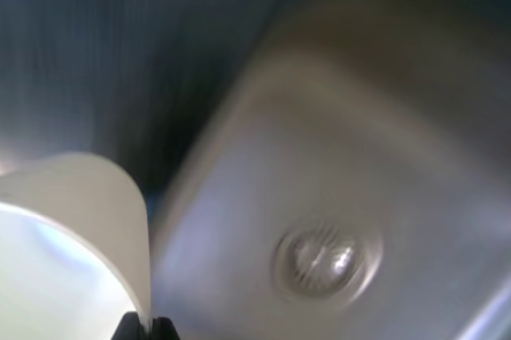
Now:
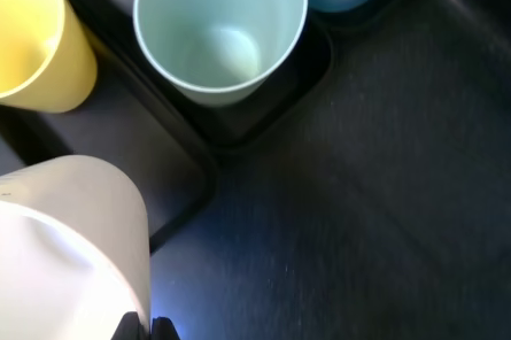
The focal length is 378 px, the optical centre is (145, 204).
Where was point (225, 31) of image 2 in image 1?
out of view
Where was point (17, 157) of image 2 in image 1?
out of view
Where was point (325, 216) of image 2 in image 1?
out of view
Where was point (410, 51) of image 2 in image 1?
out of view
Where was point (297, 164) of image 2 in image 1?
out of view
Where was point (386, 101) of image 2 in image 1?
out of view
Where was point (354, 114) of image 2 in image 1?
out of view
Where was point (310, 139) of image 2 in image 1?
out of view
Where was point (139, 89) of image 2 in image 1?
out of view
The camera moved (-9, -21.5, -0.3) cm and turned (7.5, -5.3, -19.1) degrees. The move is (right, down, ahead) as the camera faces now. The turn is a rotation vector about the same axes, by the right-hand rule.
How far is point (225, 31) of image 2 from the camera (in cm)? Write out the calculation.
In image 1: out of view, so can't triangulate
Depth by eye ≈ 24.8 cm
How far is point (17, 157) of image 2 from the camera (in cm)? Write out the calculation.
In image 1: out of view, so can't triangulate
Depth by eye ≈ 27.3 cm
